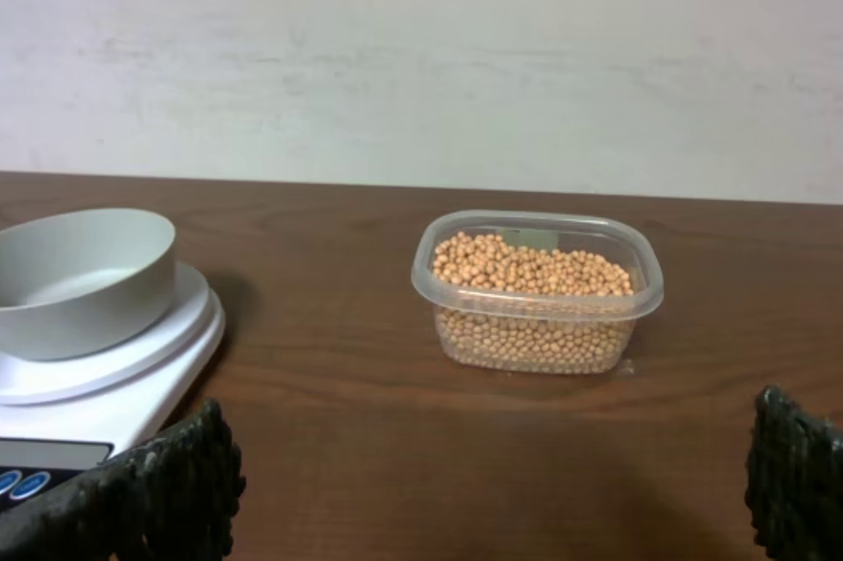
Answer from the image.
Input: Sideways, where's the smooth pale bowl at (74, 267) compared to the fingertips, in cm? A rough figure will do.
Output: left by 28
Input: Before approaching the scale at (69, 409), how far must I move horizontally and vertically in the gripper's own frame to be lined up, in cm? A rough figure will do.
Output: left by 23, down by 12
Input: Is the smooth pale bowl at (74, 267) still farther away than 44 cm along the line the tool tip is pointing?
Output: No
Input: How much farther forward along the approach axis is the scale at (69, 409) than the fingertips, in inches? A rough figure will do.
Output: 6
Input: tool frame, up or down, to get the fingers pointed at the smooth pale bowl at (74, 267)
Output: down
